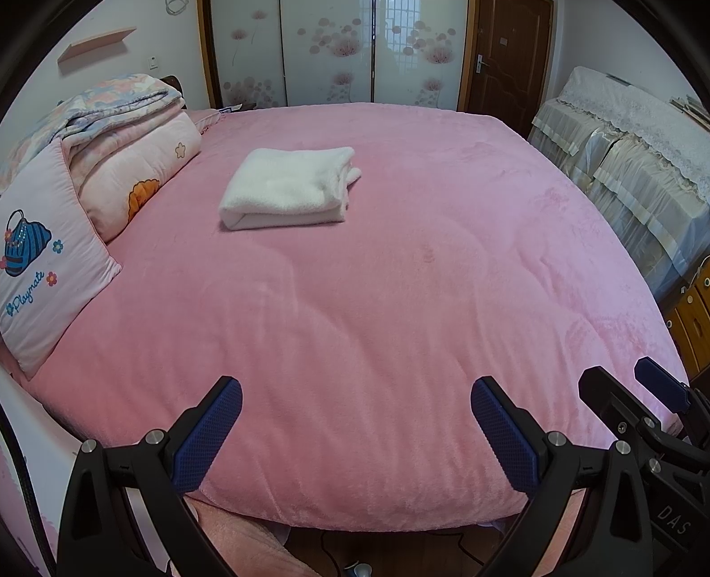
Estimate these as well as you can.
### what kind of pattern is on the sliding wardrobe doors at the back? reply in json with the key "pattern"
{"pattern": "floral"}

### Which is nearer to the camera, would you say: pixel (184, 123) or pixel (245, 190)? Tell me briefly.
Pretty sure it's pixel (245, 190).

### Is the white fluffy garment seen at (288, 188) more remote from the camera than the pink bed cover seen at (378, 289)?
Yep

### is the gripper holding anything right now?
no, its jaws are open and empty

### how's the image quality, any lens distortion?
fairly clear, with fisheye distortion and dark corners

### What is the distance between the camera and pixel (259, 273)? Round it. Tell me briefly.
It's roughly 49 cm from the lens.

